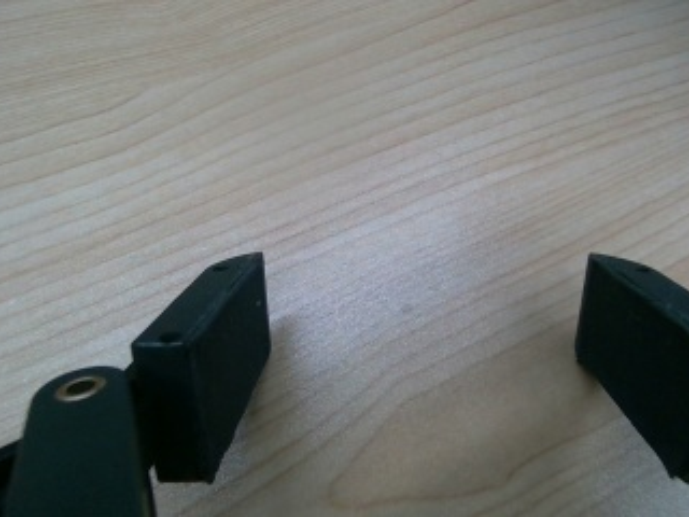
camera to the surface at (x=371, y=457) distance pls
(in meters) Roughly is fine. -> About 0.11 m.
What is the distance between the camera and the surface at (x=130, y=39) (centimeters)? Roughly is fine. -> About 20 cm.
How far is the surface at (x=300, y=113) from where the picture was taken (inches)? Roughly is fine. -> About 7 in.
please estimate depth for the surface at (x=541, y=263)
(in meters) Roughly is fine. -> About 0.14 m.
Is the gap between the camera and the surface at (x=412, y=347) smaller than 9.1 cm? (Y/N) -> N.
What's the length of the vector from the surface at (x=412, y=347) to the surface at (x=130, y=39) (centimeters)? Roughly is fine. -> About 18 cm.
